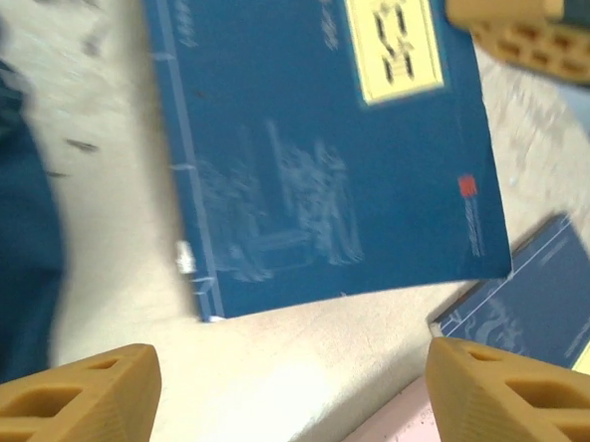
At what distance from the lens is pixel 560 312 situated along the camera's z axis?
293mm

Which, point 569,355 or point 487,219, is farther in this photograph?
point 569,355

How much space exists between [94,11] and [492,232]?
0.200 metres

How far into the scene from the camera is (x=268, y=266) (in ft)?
0.542

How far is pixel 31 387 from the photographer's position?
0.070m

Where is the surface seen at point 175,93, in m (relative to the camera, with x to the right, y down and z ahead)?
(-0.051, -0.054, 0.163)

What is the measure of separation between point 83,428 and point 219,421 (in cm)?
12.2

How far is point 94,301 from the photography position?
15.6 cm

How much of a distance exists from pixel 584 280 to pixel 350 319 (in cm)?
23.0

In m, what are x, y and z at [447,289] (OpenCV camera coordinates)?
(0.100, 0.044, 0.256)

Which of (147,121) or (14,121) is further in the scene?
(147,121)

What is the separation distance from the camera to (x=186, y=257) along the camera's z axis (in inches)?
6.55

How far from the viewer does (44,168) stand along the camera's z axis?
0.125m

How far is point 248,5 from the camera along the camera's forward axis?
16.0 centimetres

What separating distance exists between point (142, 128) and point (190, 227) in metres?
0.055

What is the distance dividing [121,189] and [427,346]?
19.4 centimetres

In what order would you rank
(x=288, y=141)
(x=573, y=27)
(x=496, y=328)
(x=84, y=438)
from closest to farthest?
(x=84, y=438) → (x=573, y=27) → (x=288, y=141) → (x=496, y=328)

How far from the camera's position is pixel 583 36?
0.406 feet

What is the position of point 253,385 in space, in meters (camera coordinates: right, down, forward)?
(-0.019, 0.077, 0.182)

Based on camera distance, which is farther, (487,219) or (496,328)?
(496,328)

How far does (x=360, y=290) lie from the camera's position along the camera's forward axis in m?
0.162

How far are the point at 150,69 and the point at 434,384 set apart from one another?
0.179 m

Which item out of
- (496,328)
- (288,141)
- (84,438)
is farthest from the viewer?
(496,328)
